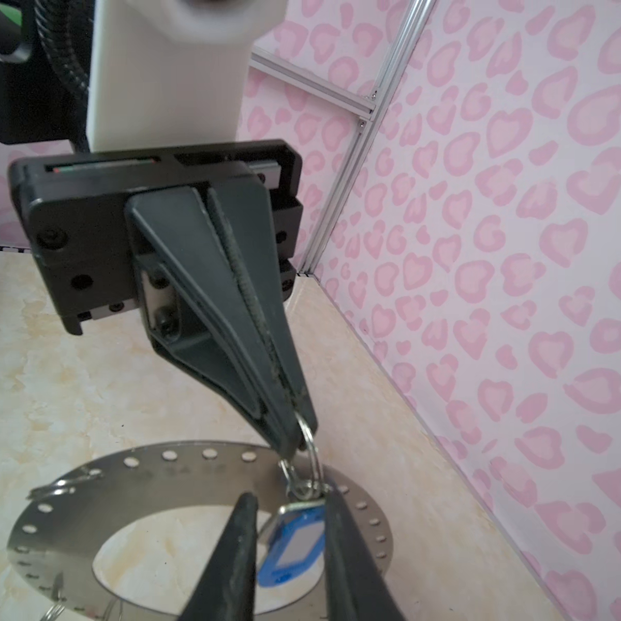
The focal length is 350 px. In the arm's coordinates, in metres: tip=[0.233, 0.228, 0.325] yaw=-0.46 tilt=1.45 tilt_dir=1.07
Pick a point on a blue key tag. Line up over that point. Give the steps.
Blue key tag: at (291, 533)
Going straight down, the gripper lands at: (286, 511)
Error right in the picture ≈ 0.001 m
Error up in the picture ≈ -0.005 m
Picture right, in the arm's axes = (cos(yaw), sin(yaw)) = (cos(-0.46), sin(-0.46)) = (0.896, -0.444)
Picture up, in the arm's axes = (-sin(yaw), cos(yaw)) = (0.444, 0.896)
Move = error right · picture right + error up · picture up = 0.001 · (0.896, -0.444) + (-0.005) · (0.444, 0.896) = (-0.001, -0.005) m
Goal = tip + move = (0.233, 0.228) + (-0.001, -0.005) = (0.232, 0.223) m
Distance to move = √((-0.001)² + (-0.005)²) = 0.005 m
Lined up already (within 0.02 m)? 0.005 < 0.02, so yes
